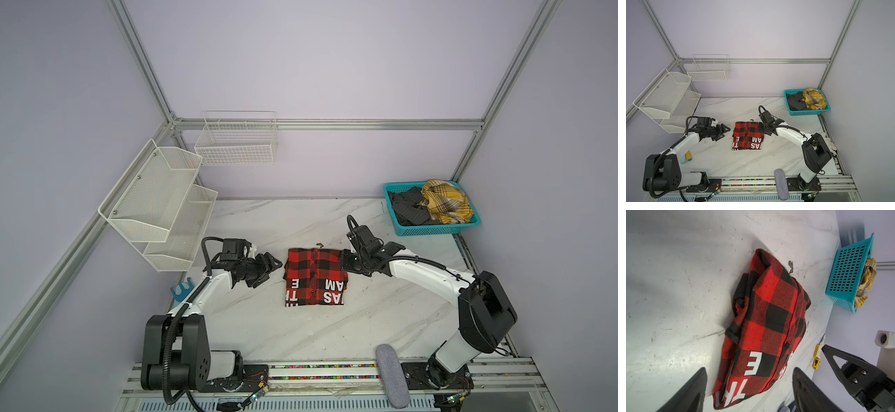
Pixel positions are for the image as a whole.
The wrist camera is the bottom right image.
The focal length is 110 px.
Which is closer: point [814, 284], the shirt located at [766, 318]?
The shirt located at [766, 318] is closer.
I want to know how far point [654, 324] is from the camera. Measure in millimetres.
Somewhere near 107 mm.
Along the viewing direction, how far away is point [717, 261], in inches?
Around 5.6 in.
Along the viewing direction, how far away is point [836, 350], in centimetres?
Roughly 25.8 cm.
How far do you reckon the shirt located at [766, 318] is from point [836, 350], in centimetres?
I'd say 18.4 cm.
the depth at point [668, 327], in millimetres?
Around 116 mm.
